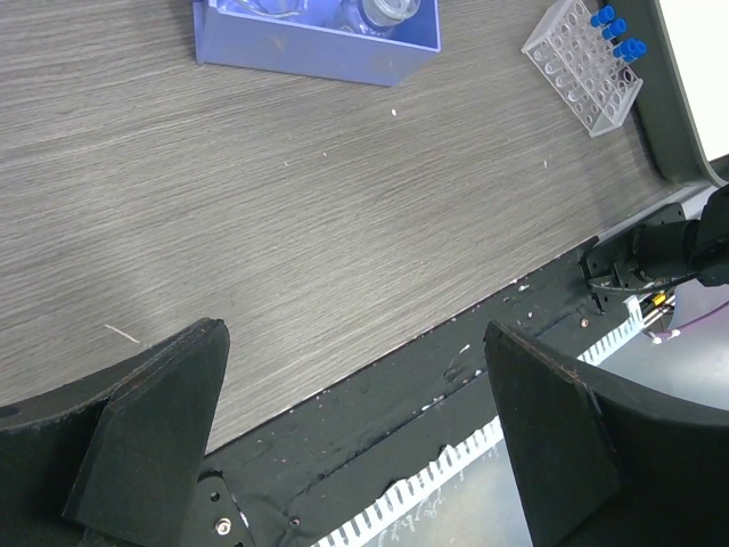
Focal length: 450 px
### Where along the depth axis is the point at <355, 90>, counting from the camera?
14.9 inches

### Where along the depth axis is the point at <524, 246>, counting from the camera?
17.9 inches

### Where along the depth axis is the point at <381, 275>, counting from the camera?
15.0 inches

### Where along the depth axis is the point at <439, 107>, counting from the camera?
16.4 inches

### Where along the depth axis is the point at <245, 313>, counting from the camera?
13.0 inches

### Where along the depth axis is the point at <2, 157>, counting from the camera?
10.6 inches

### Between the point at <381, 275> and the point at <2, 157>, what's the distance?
10.6 inches

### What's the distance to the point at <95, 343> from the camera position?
11.3 inches

